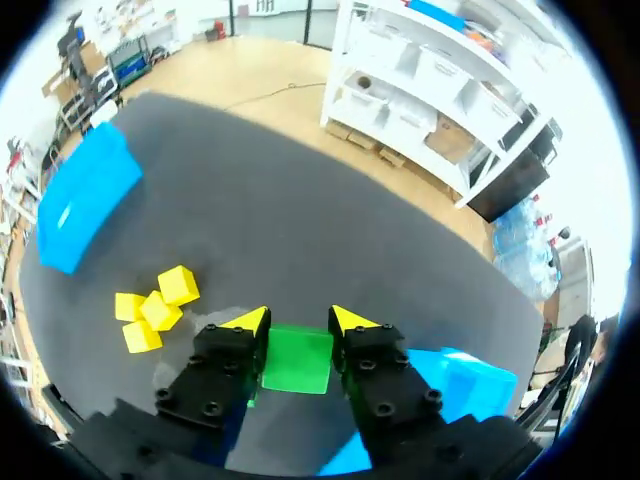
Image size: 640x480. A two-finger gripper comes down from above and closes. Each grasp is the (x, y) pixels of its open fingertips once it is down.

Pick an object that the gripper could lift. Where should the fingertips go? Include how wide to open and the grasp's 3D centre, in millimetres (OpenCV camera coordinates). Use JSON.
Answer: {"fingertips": [[159, 273], [189, 324]], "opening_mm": 68, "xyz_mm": [-143, 68, 184]}

